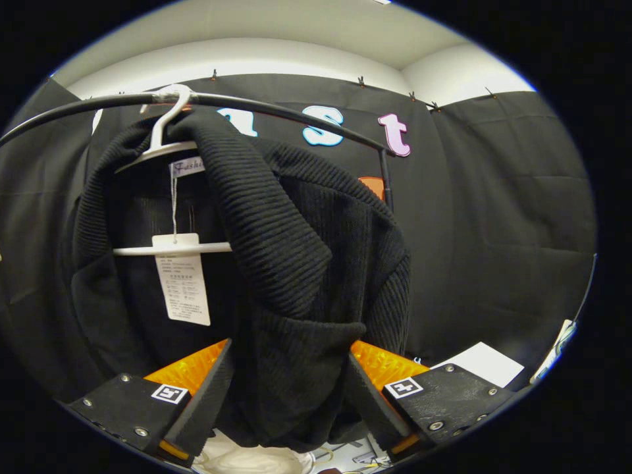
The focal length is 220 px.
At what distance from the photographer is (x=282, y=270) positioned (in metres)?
0.10

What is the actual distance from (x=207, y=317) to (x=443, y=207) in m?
1.28

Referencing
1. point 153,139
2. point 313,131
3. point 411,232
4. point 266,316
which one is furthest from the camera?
point 411,232

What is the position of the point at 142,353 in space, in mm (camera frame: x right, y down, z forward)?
(-167, 136, 124)

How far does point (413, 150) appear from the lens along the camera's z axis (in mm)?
995

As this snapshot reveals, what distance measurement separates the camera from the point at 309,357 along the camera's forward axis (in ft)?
0.35

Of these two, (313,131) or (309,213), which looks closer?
(309,213)

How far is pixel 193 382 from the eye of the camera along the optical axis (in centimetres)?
7.0

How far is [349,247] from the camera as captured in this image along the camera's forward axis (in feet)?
0.47

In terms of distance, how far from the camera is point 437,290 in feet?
3.60

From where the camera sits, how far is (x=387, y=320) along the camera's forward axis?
0.14 meters

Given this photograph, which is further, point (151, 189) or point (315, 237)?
point (151, 189)

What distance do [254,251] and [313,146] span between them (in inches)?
33.32

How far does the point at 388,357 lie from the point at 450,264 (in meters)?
1.30

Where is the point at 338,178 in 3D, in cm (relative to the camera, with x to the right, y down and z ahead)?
(1.7, -4.7, 14.5)

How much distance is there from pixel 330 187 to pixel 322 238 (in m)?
0.04

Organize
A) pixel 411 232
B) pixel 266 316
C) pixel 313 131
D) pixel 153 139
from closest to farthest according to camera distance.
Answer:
pixel 266 316
pixel 153 139
pixel 313 131
pixel 411 232

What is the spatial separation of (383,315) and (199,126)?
0.20m

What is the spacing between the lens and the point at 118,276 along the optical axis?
5.01 inches

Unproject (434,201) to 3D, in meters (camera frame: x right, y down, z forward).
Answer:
(0.678, -0.228, 1.044)

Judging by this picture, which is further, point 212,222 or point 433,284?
point 433,284

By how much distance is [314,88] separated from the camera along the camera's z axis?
822 mm

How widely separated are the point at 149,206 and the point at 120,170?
0.175ft
